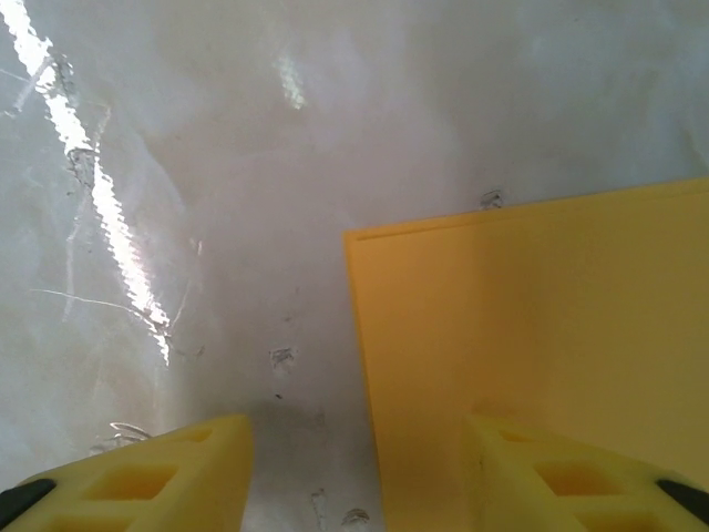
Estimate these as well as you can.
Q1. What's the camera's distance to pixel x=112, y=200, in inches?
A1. 3.3 inches

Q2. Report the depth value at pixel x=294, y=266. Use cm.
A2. 9.1 centimetres

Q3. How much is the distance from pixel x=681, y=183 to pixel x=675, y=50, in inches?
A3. 1.1 inches

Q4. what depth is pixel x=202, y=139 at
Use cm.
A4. 8.4 centimetres

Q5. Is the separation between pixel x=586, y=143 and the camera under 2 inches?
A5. No

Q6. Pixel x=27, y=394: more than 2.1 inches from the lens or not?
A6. Yes

